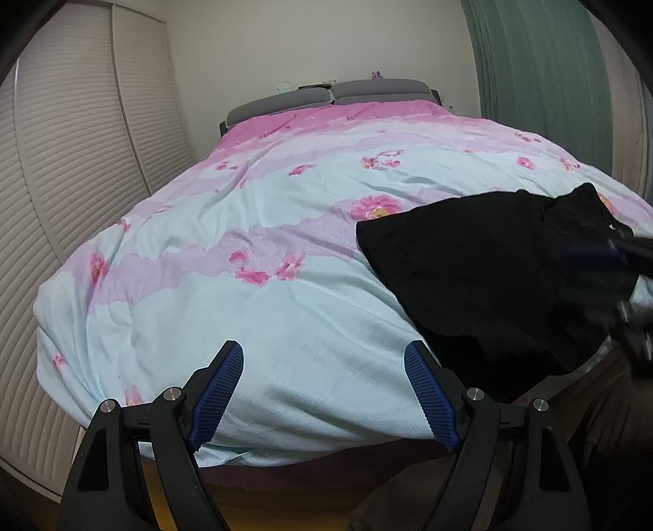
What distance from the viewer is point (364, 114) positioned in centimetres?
129.6

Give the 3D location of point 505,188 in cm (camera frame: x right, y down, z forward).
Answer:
(32.3, -16.1, 33.9)

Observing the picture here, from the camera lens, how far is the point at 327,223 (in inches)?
13.69

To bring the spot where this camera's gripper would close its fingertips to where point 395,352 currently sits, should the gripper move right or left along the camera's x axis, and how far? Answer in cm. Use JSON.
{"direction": "right", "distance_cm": 5.8}

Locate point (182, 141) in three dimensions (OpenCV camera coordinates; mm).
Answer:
(-1275, -1238, 1760)

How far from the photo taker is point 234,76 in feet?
5.355

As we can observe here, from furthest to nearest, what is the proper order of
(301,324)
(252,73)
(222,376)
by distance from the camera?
(252,73) → (301,324) → (222,376)

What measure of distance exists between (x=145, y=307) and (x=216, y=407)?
0.876 feet

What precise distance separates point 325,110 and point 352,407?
67.54 inches

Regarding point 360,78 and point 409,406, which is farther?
point 360,78

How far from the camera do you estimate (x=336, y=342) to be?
19.2 cm

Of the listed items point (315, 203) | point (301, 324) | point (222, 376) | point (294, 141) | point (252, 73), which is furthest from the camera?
point (252, 73)

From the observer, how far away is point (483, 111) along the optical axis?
174.7 centimetres

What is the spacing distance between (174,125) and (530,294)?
247.0 cm

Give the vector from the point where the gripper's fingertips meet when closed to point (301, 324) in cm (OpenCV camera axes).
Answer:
(-1.8, 0.3, 7.4)

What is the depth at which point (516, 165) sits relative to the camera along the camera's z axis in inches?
17.06

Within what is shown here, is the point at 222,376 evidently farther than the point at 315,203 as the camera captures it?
No

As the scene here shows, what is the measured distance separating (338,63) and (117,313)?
2.448 meters

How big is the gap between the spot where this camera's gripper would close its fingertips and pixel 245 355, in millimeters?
80

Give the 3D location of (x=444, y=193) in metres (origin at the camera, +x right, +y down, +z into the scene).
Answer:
(0.192, -0.135, 0.351)

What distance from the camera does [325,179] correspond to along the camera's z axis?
428 millimetres

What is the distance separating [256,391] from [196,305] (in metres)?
0.122

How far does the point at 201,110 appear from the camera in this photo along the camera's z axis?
1.769 m

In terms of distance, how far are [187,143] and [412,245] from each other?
7.968 ft

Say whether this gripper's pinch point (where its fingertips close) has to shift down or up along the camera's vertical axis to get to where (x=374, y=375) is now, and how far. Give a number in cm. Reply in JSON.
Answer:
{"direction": "down", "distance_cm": 3.7}

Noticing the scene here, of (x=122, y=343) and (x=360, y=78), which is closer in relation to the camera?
(x=122, y=343)

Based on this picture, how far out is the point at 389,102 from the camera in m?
1.565
